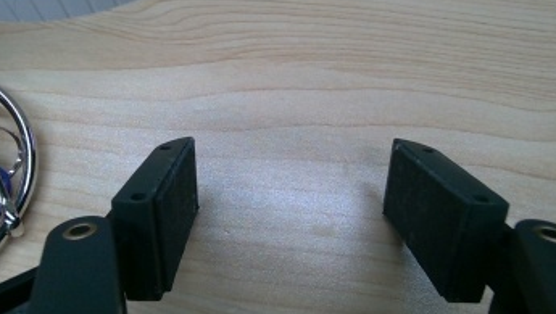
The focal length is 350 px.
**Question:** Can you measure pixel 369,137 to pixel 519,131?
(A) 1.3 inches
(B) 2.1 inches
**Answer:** (B) 2.1 inches

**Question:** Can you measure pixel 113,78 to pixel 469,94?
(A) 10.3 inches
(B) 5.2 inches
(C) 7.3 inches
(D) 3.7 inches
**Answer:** (B) 5.2 inches

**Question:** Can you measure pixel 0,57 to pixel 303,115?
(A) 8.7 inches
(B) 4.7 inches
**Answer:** (B) 4.7 inches

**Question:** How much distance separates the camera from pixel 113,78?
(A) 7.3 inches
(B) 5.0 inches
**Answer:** (B) 5.0 inches

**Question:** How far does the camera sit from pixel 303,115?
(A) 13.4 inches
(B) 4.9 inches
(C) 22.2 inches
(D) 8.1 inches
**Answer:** (B) 4.9 inches

